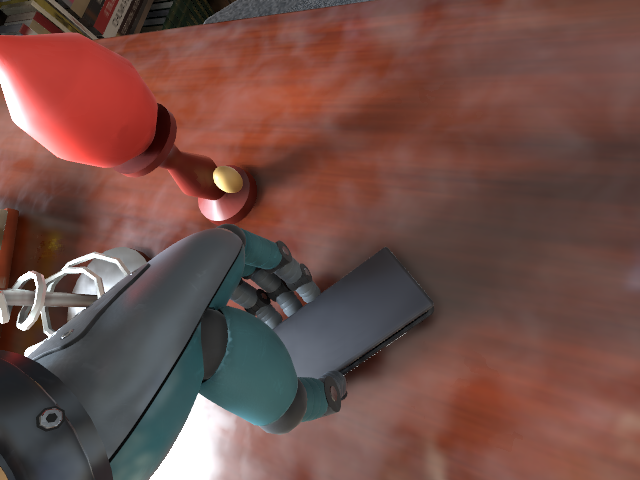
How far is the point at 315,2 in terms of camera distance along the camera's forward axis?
0.707 m

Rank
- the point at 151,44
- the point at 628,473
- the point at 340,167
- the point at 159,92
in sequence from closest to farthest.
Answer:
the point at 628,473, the point at 340,167, the point at 159,92, the point at 151,44

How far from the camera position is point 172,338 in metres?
0.077

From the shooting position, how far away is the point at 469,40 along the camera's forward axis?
244mm

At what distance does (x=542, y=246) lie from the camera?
0.191 meters

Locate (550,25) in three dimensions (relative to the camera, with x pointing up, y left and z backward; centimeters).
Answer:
(16.6, -17.9, -22.6)

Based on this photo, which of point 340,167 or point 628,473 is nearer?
point 628,473

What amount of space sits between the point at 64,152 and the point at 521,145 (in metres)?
0.284

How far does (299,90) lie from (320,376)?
0.255 m

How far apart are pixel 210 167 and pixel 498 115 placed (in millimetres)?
225

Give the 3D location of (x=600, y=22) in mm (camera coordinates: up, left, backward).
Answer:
(160, -207, -215)

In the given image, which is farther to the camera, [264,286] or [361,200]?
[361,200]

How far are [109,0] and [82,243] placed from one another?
110.2 cm

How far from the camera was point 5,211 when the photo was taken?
1.190ft

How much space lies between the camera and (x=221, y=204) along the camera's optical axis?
0.849 feet

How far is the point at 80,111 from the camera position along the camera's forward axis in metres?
0.136

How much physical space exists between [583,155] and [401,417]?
0.701ft

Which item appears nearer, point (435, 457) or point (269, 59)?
point (435, 457)

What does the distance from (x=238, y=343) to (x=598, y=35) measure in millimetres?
317

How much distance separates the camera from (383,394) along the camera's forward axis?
198 mm

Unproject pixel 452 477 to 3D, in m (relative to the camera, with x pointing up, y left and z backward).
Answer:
(-0.143, -0.080, -0.176)

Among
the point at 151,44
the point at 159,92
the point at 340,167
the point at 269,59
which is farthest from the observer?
the point at 151,44

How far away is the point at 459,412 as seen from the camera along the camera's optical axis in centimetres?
18.3
